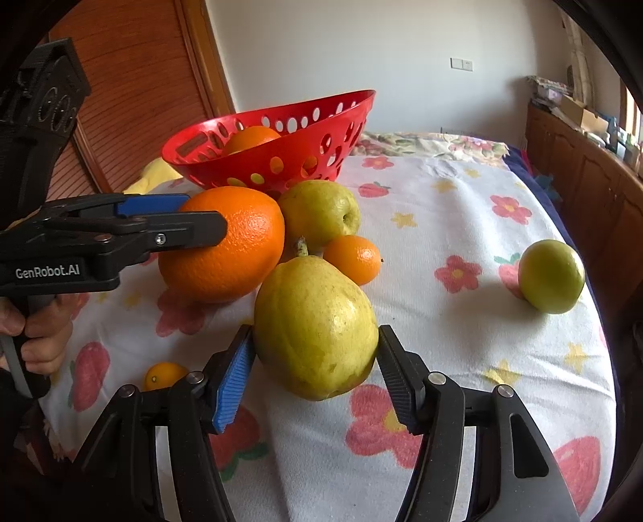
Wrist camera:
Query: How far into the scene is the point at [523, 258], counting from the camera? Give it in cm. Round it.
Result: approx. 13 cm
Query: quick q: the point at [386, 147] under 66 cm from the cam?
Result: no
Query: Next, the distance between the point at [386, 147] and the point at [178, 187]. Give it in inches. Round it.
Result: approx. 35 in
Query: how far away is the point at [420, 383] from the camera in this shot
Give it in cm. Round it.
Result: approx. 7 cm
